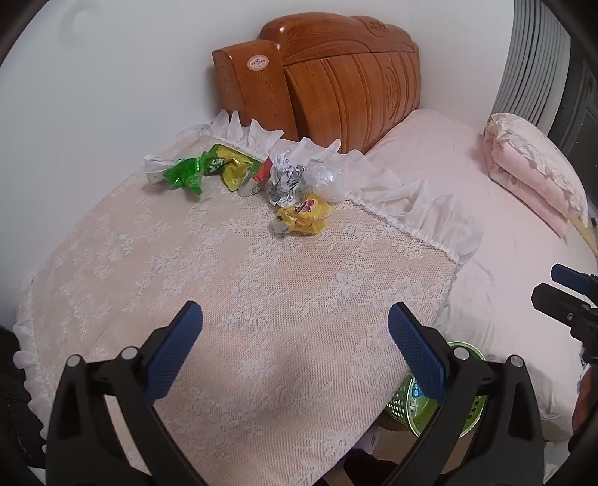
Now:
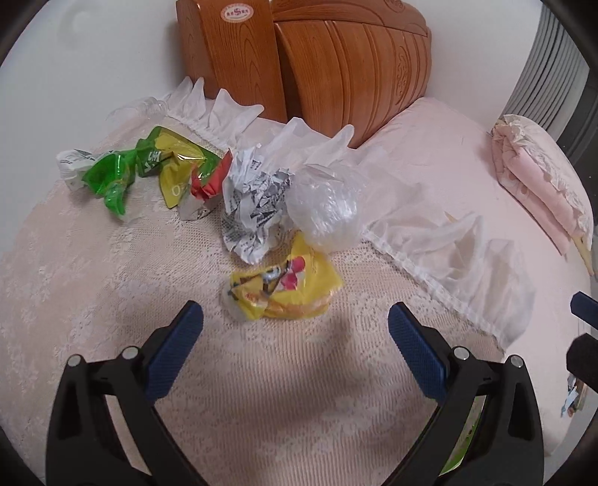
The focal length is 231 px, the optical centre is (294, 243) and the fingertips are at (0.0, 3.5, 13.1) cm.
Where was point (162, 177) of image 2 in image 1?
[224, 174]
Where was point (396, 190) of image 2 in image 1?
[368, 174]
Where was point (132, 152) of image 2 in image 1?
[203, 158]
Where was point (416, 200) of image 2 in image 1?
[379, 177]
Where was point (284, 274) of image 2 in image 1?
[304, 205]
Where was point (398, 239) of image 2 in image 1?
[367, 196]
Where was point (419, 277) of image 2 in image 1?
[381, 215]
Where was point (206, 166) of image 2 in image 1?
[253, 167]
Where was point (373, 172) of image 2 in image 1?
[352, 165]
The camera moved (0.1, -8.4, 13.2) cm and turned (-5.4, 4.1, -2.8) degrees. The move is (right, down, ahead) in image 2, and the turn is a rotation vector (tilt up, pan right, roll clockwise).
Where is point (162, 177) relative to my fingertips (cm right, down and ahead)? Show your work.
In image 1: (224, 174)
Lens distortion: too large to triangulate
Depth by eye ≈ 19.4 cm
Right of the camera ≈ -13.0 cm
Down from the camera ≈ -6.5 cm
From the fingertips = (right, down, depth) - fingertips = (-13.0, -6.5, 19.4) - (0.0, 3.5, 13.1) = (-13.0, -10.0, 6.3) cm
If I closed now, would that point be between the fingertips? no
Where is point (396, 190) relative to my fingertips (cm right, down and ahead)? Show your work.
In image 1: (368, 174)
Lens distortion: small
With the camera's turn undone = (368, 174) rotated by (5.4, -4.1, 2.8) degrees = (356, 155)
Disparity in x = 356 - 396 = -40 px
Pixels from centre = 356 - 294 = 62 px
Depth = (focal length × move right - pixels from centre × move ahead) / disparity = (231 × 0.1 - 62 × 13.2) / (-40) = (23.1 - 818.4) / (-40) = -795.3 / (-40) = 19.9 cm
Right of the camera ≈ 9.6 cm
Down from the camera ≈ -5.0 cm
From the fingertips = (right, down, depth) - fingertips = (9.6, -5.0, 19.9) - (0.0, 3.5, 13.1) = (9.6, -8.5, 6.8) cm
If I closed now, would that point be between the fingertips? no
